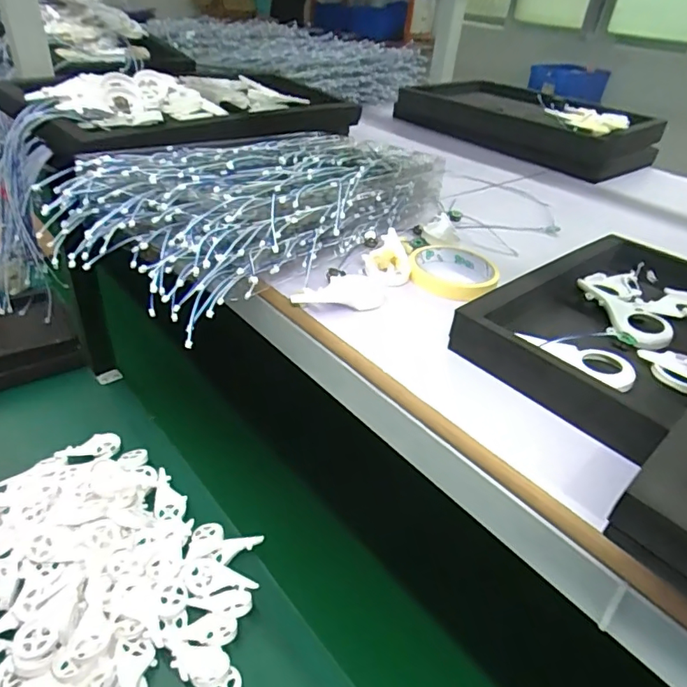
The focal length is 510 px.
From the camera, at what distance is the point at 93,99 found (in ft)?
2.017

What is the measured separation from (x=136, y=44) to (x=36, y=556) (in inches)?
33.89

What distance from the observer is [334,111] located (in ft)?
2.744

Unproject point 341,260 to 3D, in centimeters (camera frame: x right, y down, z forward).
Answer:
(-0.2, -8.4, 51.9)

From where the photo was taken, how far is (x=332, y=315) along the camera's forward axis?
0.441 metres

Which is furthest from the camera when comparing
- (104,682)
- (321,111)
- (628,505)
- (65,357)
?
(65,357)

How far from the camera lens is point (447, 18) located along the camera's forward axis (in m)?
1.225

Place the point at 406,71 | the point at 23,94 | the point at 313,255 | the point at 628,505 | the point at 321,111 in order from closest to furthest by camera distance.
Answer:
the point at 628,505 → the point at 313,255 → the point at 23,94 → the point at 321,111 → the point at 406,71

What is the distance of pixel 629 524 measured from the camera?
227 mm

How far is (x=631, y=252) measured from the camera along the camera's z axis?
545 mm

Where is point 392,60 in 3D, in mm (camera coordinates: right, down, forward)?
(115, -667, 1197)

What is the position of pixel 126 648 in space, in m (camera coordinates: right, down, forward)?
(-0.255, 0.358, 0.596)

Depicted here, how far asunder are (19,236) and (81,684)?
0.530m

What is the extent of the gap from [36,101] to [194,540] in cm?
59.7

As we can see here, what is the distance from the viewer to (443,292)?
50.1 centimetres

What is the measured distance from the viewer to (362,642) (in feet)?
2.756

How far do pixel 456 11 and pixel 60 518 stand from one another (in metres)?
1.345

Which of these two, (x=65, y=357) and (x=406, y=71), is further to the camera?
(x=406, y=71)

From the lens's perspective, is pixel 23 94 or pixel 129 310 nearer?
pixel 23 94

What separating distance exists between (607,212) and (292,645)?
72.4 centimetres

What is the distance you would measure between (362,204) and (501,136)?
1.721 feet

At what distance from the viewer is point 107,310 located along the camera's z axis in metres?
1.263

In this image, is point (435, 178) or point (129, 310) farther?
point (129, 310)
